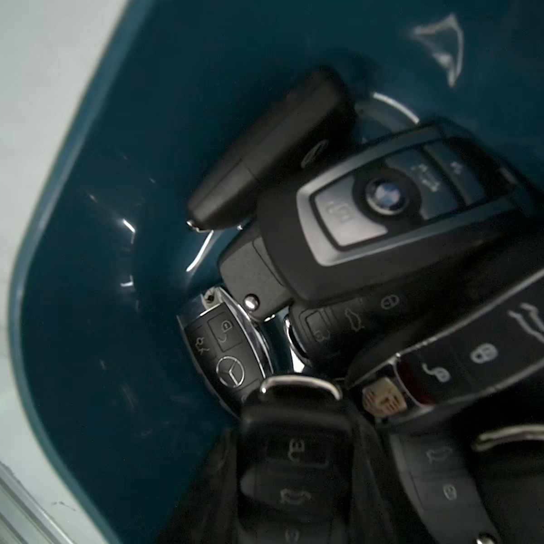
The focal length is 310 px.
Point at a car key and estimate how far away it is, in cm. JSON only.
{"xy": [306, 123], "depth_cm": 8.7}
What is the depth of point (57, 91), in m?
0.156
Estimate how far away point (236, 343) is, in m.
0.124
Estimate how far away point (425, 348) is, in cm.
8.2
